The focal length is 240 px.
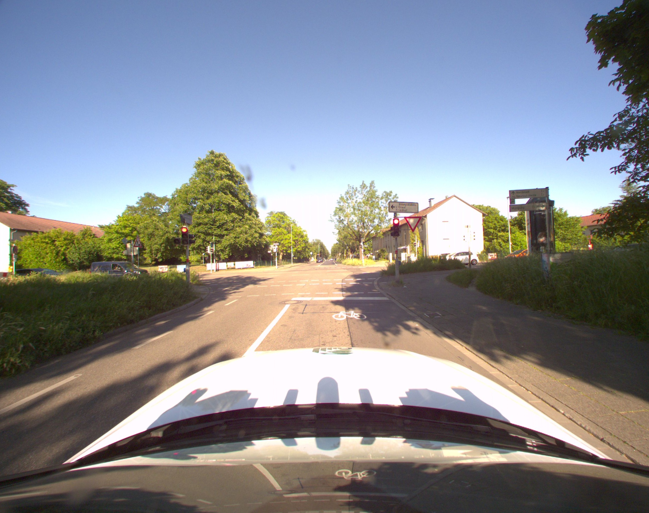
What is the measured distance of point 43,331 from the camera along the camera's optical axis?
4144mm

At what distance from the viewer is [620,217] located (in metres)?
6.75

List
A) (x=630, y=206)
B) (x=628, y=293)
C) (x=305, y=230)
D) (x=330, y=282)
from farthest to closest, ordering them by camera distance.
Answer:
(x=305, y=230) → (x=330, y=282) → (x=630, y=206) → (x=628, y=293)

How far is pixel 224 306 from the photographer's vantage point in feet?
26.0

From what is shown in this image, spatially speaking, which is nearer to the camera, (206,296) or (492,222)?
(206,296)

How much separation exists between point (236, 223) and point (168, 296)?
26.6m

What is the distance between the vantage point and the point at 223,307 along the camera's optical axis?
8.02 meters

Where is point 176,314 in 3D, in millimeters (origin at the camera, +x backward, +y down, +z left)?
(-7387, 1786, 4626)

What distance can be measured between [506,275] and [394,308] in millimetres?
3902

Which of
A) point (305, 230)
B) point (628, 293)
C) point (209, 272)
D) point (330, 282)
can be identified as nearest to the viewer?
point (628, 293)

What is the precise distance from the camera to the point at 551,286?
5803mm

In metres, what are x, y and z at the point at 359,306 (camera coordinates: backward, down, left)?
(-7.26, 1.51, -0.90)

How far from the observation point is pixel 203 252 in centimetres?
3209

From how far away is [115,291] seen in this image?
7218mm

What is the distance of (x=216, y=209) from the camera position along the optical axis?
31.7 meters

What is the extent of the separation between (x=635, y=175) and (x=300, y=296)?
10796 millimetres

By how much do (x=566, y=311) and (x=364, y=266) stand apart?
25.0 meters

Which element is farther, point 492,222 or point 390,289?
point 492,222

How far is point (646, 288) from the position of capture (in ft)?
14.2

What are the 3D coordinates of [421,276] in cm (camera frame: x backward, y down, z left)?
(-1316, 115, -499)

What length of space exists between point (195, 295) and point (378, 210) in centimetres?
3425

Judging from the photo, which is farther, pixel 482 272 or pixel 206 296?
pixel 206 296

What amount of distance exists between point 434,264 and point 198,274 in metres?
15.5
